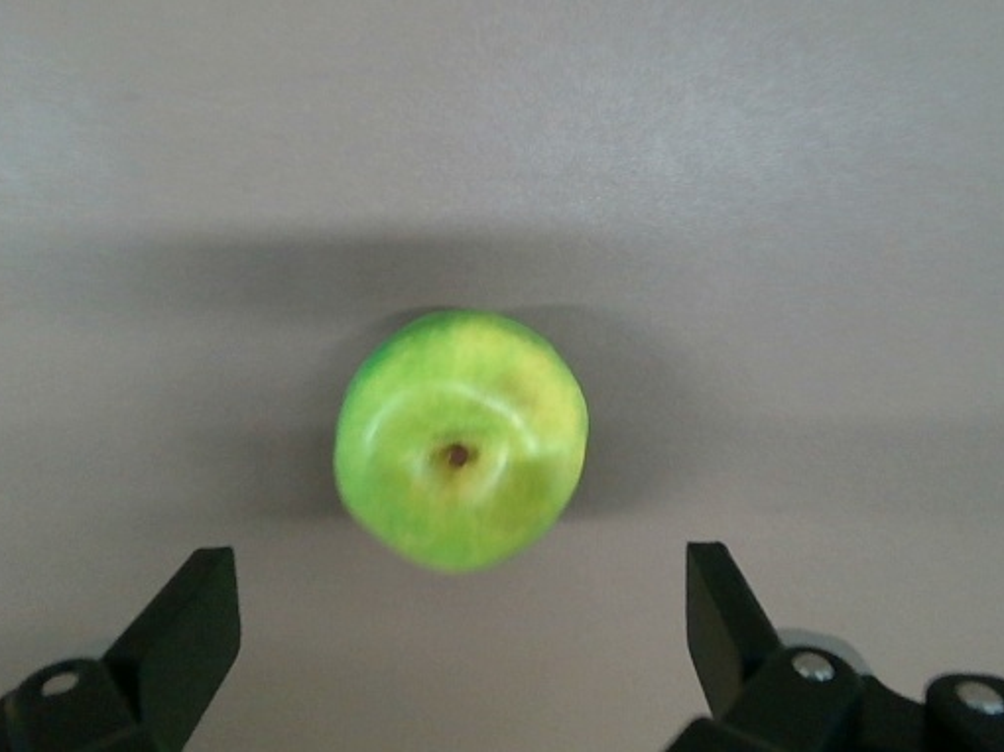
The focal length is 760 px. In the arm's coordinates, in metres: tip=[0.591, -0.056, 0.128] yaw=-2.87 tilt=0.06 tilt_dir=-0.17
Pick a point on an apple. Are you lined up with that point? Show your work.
Apple: pixel (461, 422)
Spot straight below the gripper: (484, 465)
Error right in the picture ≈ -0.007 m
Error up in the picture ≈ 0.013 m
Picture right, in the arm's axes = (cos(yaw), sin(yaw)) = (cos(-2.87), sin(-2.87)) = (-0.963, -0.268)
Picture up, in the arm's axes = (-sin(yaw), cos(yaw)) = (0.268, -0.963)
Move = error right × picture right + error up × picture up = -0.007 × (-0.963, -0.268) + 0.013 × (0.268, -0.963) = (0.010, -0.011) m
Goal = tip + move = (0.591, -0.056) + (0.010, -0.011) = (0.601, -0.067) m
Distance to move = √(0.010² + (-0.011)²) = 0.015 m
Lined up (within 0.02 m)? 0.015 < 0.02, so yes
